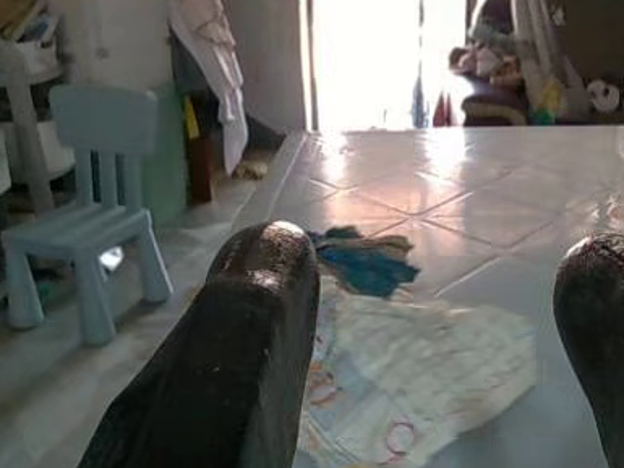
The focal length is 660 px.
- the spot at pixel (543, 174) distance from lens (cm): 72.7
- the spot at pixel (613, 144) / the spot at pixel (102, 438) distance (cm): 88.9
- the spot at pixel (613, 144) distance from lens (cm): 83.6
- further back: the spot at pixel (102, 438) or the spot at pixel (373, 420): spot at pixel (373, 420)
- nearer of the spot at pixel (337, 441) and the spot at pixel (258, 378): spot at pixel (258, 378)
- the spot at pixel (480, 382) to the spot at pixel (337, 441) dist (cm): 7.8
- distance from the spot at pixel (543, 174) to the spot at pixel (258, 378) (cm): 71.8
